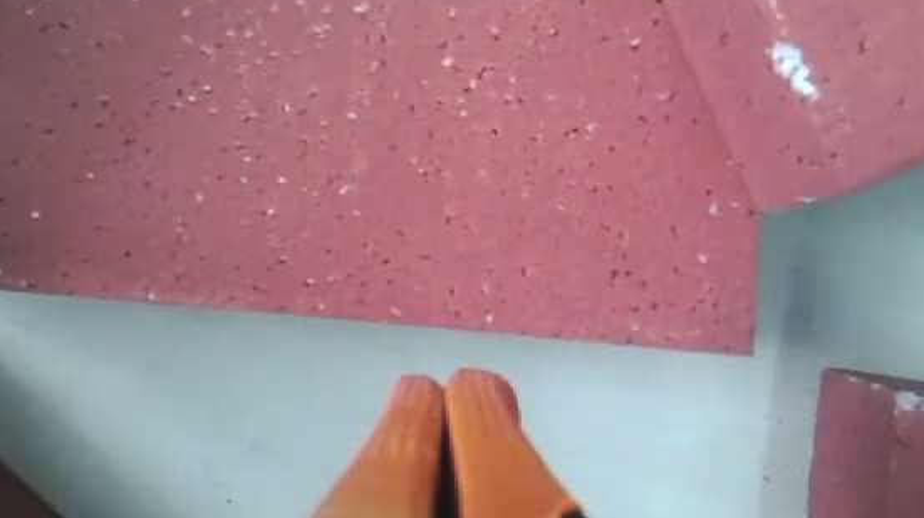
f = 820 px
[INFO] lens-to-flat brick at (x=339, y=99) distance (cm): 19
[INFO] the flat brick at (x=339, y=99) vertical offset from gripper line, tool frame (cm; positive means up): 3
[INFO] the flat brick at (x=339, y=99) left or right of hand: left
